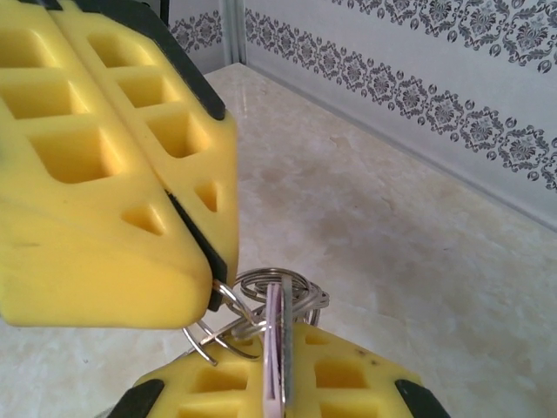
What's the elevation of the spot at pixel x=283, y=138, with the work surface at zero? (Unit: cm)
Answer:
0.0 cm
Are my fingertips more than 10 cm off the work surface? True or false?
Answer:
true
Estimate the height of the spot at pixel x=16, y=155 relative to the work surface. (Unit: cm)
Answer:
32.3 cm
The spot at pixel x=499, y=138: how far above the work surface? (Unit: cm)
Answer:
7.1 cm
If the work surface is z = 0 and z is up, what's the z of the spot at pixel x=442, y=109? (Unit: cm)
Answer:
7.5 cm
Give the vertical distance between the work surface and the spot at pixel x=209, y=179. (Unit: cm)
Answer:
31.0 cm
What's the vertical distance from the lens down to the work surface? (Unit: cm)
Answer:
35.5 cm
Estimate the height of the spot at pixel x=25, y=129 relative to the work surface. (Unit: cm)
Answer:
32.4 cm
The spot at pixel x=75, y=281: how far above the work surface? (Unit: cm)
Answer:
30.8 cm
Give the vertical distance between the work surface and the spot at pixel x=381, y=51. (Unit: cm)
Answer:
12.3 cm
